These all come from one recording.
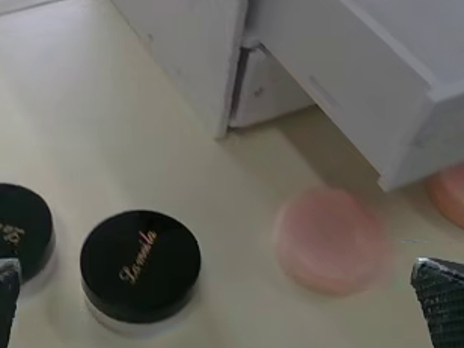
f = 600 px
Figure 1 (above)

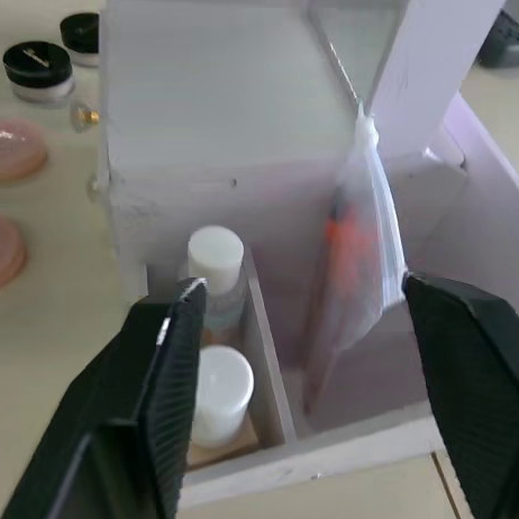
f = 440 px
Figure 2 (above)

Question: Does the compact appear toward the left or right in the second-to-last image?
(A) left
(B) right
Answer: (A)

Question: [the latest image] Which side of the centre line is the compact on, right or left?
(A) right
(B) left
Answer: (B)

